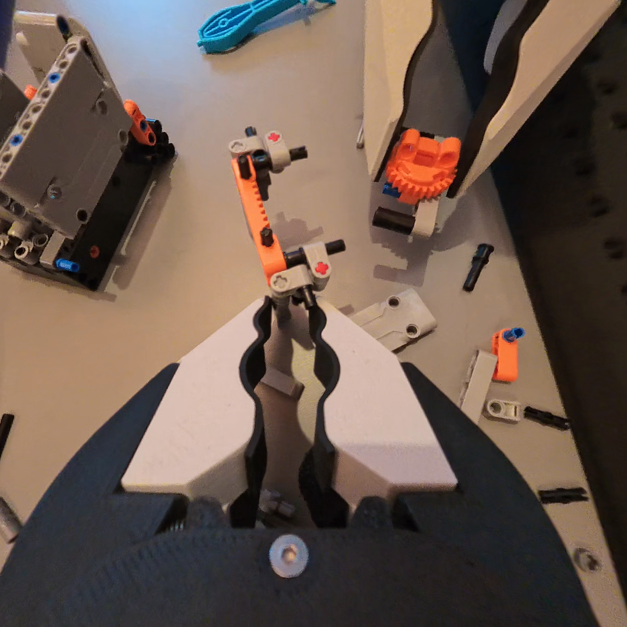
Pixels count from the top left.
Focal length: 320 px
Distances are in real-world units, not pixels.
[request] need distance pixel column 197, row 467 to pixel column 354, row 27
[reply] 11.2 inches.
[request] As seen in the photo, which lies farther from the camera: pixel column 354, row 27 or pixel column 472, row 156?
[reply] Pixel column 354, row 27.
[request] how far between pixel column 104, row 228 and pixel column 106, row 81
[reply] 2.9 inches.
[request] In this picture, how far from the camera is pixel column 106, row 81?
[reply] 6.5 inches.
[request] Depth check: is pixel column 197, row 467 in front of pixel column 213, row 67 from the camera's point of view? (Y/N)
[reply] Y.
